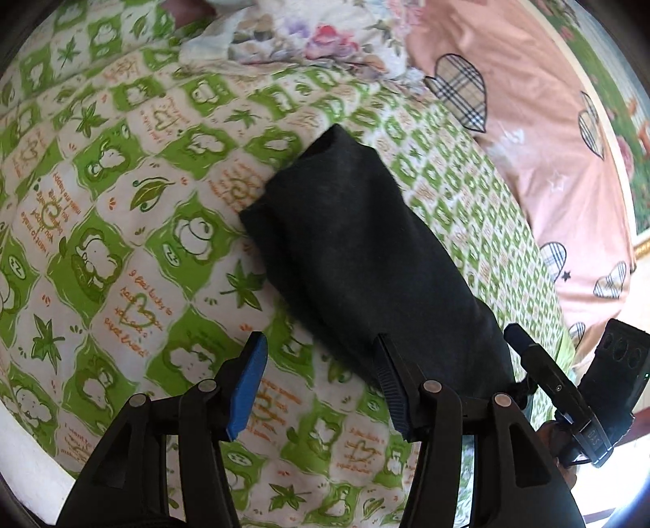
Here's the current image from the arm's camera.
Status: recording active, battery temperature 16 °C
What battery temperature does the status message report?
16 °C
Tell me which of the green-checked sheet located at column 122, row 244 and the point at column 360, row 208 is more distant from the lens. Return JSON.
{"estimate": "point at column 360, row 208"}
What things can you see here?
Folded black cloth, patterned bedding, black grippers
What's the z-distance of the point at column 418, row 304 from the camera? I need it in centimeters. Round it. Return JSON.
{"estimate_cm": 17}
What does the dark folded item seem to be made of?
It seems to be made of soft woven or knitted fabric.
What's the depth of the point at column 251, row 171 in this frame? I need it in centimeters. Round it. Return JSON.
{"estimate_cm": 14}
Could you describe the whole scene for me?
A folded black cloth lies on a green and white patterned sheet, with pink and floral fabrics behind it. Black gripper jaws reach in from the bottom edge, and another black device is visible at the right.
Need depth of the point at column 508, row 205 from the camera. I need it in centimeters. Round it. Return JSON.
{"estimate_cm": 42}
